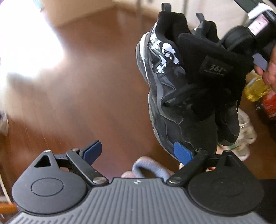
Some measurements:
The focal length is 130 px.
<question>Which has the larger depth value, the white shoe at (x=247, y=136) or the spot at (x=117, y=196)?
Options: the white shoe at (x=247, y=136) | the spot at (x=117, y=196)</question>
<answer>the white shoe at (x=247, y=136)</answer>
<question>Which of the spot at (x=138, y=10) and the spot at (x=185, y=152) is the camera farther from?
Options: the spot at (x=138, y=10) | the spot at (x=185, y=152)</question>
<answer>the spot at (x=138, y=10)</answer>
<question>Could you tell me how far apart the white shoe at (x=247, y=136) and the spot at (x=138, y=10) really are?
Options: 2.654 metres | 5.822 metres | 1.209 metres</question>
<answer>1.209 metres</answer>
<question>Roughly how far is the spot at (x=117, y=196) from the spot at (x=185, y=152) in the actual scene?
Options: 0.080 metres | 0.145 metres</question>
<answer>0.080 metres</answer>
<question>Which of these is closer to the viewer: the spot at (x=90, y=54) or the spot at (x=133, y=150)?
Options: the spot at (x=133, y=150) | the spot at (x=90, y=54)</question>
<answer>the spot at (x=133, y=150)</answer>
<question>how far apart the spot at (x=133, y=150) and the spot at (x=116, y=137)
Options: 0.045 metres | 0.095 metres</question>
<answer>0.095 metres</answer>
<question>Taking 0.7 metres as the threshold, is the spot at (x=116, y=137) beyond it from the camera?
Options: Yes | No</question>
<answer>No</answer>
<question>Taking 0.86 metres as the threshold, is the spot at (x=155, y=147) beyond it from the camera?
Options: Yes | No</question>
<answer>No</answer>
